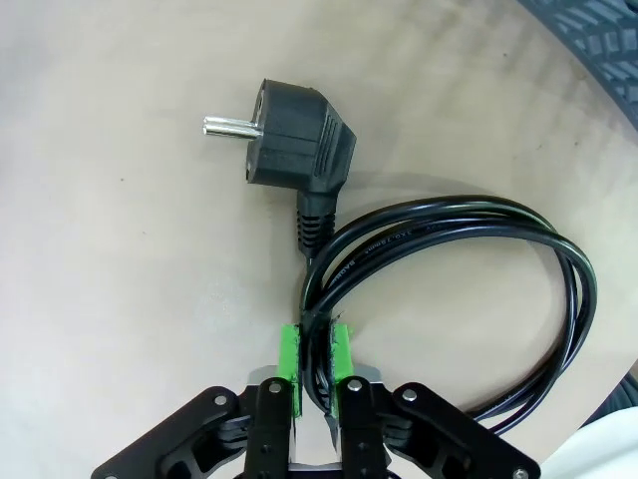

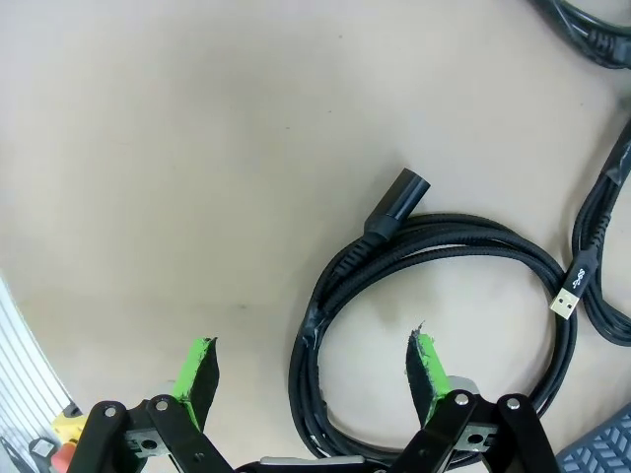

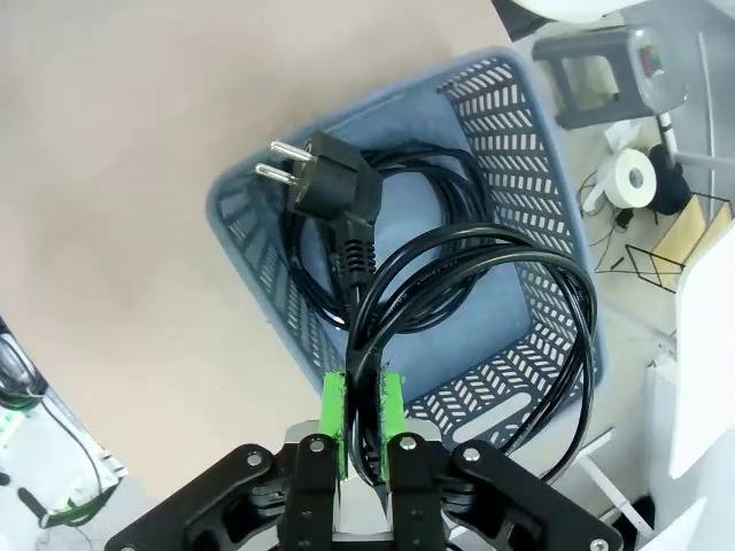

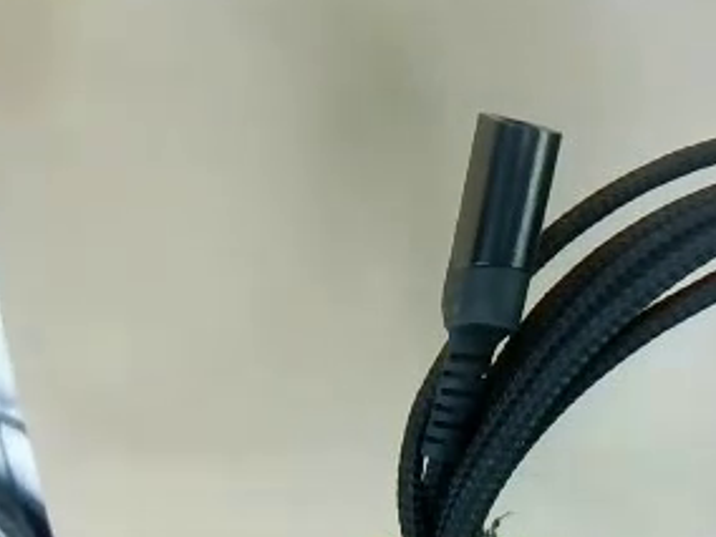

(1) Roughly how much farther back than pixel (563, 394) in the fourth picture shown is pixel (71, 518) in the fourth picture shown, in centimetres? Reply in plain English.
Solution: Roughly 20.0 cm farther from the camera.
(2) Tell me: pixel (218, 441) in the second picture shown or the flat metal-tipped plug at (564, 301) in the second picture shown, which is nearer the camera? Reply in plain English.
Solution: The flat metal-tipped plug at (564, 301) in the second picture shown is closer to the camera.
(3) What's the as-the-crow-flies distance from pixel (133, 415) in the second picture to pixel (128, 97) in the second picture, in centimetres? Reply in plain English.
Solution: Looks like 14.6 cm.
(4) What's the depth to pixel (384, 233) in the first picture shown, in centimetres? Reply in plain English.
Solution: Maybe 14.6 cm.
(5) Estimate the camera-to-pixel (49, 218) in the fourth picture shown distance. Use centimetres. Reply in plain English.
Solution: Depth: 31.9 cm.
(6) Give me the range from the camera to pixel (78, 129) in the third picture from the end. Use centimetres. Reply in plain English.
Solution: Pixel (78, 129) in the third picture from the end sits about 15.6 cm away.
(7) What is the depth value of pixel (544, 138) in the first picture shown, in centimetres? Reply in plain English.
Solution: 14.2 cm.
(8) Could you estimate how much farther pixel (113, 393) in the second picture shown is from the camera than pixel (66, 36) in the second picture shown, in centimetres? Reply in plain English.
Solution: About 4.9 cm.
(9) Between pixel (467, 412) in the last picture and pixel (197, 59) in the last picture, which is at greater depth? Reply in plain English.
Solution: pixel (197, 59) in the last picture
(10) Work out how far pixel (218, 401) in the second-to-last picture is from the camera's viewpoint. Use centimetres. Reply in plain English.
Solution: About 39.7 cm.
